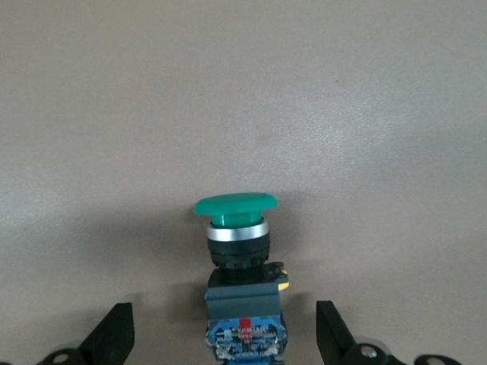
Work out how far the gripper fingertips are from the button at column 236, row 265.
About 3.9cm

